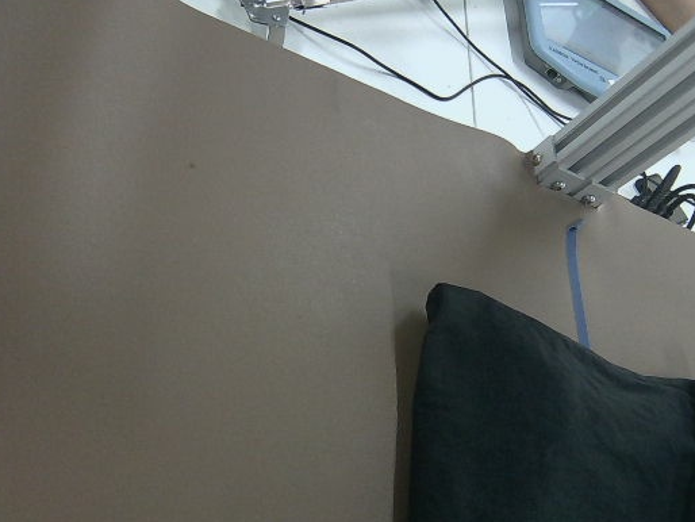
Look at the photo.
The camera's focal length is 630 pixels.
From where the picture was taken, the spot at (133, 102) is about 34.1 centimeters away.
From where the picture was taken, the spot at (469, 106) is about 67.1 centimeters away.
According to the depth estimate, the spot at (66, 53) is 33.6 centimeters from the camera.
